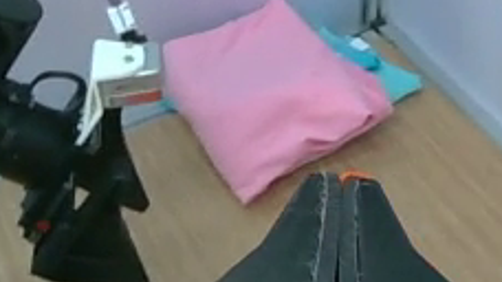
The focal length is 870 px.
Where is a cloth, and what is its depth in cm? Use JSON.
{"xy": [269, 100], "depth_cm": 93.1}
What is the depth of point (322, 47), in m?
0.991
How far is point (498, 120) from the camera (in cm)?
101.8
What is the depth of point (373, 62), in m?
1.069
